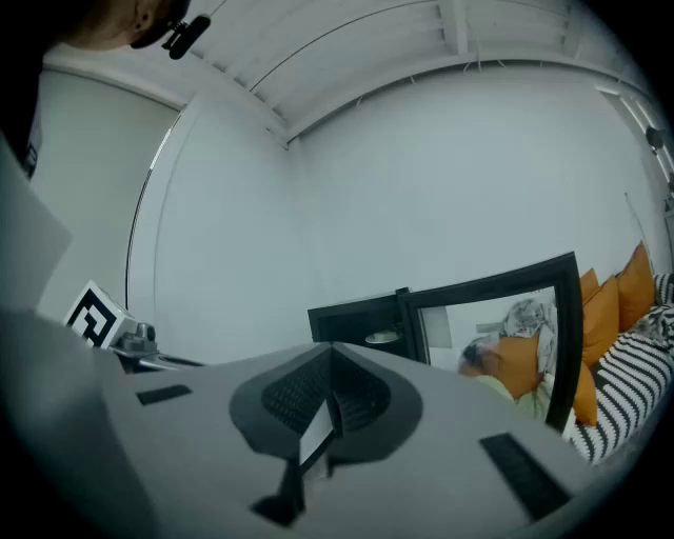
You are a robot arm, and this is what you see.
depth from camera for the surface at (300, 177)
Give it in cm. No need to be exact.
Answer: About 127 cm.
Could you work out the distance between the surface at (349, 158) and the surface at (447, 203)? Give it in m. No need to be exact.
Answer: It comes to 0.80 m.
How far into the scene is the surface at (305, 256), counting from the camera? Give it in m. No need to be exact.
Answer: Approximately 1.20 m.
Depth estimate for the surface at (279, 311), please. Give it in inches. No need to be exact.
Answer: The camera is 34 in from the surface at (279, 311).
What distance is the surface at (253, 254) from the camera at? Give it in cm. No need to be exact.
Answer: Looks like 84 cm.
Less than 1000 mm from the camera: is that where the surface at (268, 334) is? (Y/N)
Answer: Y
